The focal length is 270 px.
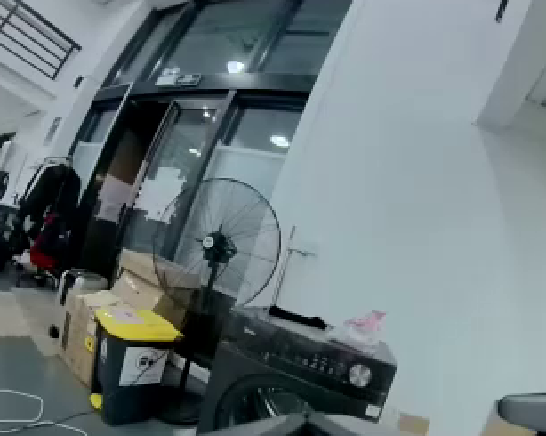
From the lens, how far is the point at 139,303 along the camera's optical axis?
1.737m

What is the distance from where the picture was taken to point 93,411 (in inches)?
41.38

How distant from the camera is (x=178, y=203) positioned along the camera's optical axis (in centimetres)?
252.9

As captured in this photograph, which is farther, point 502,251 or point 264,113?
point 264,113

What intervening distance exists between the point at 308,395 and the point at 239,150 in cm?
225.1

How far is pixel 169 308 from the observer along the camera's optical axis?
1.771 meters

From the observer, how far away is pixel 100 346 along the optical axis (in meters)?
1.178

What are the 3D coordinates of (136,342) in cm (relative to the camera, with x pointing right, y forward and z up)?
(-67.2, 112.5, -56.0)

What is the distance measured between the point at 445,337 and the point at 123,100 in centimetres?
426.0

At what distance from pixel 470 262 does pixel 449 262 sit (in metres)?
0.133

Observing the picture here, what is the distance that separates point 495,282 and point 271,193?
1.752m

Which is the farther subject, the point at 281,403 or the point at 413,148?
the point at 413,148

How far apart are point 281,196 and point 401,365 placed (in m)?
1.305

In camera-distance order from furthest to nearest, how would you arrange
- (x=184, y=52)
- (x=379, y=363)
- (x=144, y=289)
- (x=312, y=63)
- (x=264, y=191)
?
(x=184, y=52)
(x=312, y=63)
(x=264, y=191)
(x=144, y=289)
(x=379, y=363)

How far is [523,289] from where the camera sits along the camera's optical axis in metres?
1.150

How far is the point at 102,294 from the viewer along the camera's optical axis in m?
1.551

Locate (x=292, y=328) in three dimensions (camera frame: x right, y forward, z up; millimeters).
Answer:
(63, 852, -372)

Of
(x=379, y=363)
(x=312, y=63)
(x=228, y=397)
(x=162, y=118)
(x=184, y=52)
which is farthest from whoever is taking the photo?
(x=184, y=52)

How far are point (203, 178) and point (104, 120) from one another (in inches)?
91.05

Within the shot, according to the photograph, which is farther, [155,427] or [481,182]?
[481,182]

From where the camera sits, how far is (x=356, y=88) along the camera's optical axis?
195.2 cm

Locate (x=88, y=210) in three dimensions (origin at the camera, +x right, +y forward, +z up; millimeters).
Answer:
(-2281, 3089, 183)

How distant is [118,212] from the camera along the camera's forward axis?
290.0 centimetres
